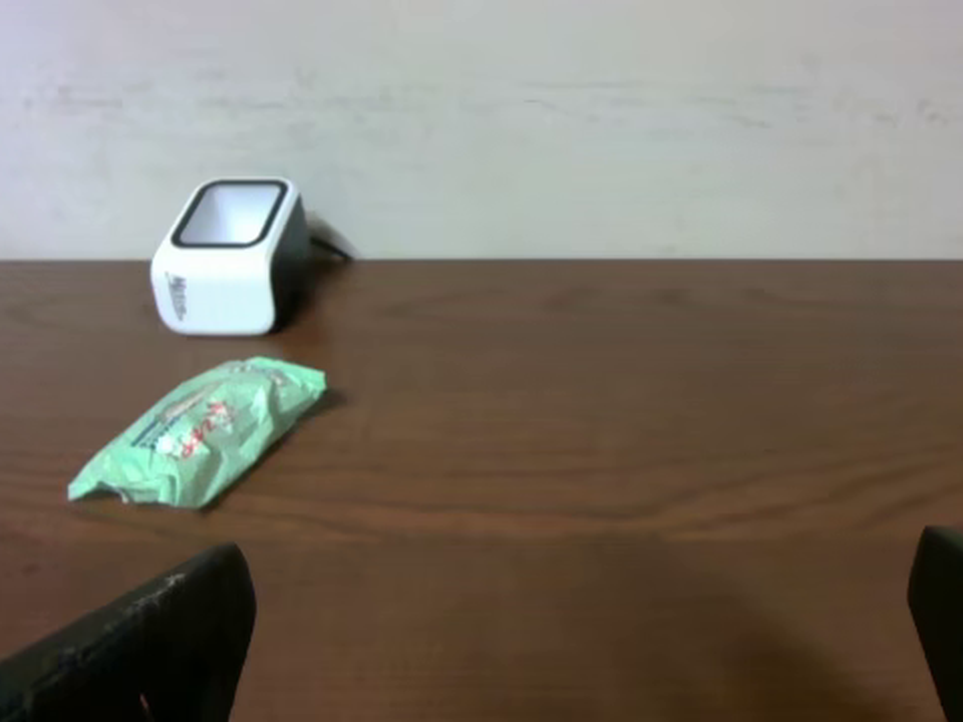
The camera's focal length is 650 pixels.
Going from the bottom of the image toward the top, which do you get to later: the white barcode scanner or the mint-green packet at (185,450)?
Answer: The white barcode scanner.
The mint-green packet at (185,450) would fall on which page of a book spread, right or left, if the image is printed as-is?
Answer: Left.
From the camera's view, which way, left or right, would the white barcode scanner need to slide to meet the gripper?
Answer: Right.
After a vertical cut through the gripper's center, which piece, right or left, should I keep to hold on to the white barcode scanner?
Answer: Left.
